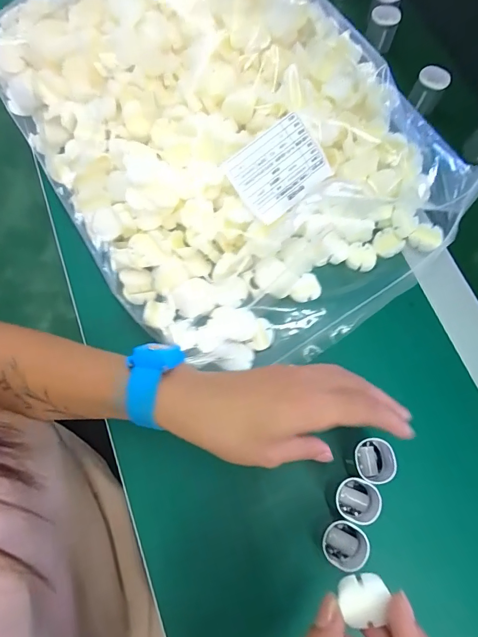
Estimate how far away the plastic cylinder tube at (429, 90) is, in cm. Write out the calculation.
Edge pixels: (443, 68), (416, 110)
Physical size ≈ 5.2 cm
Apparent size = √((443 − 416)² + (110 − 68)²) = 50 px
Focal length ≈ 400 px
Distance from the camera = focal length × physical size ÷ apparent size = 400 × 5.2 ÷ 50 = 41.6 cm
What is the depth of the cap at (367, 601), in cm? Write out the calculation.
Edge pixels: (363, 573), (363, 629)
Physical size ≈ 3.0 cm
Apparent size = 629 − 573 = 56 px
Distance from the camera = focal length × physical size ÷ apparent size = 400 × 3.0 ÷ 56 = 21.4 cm
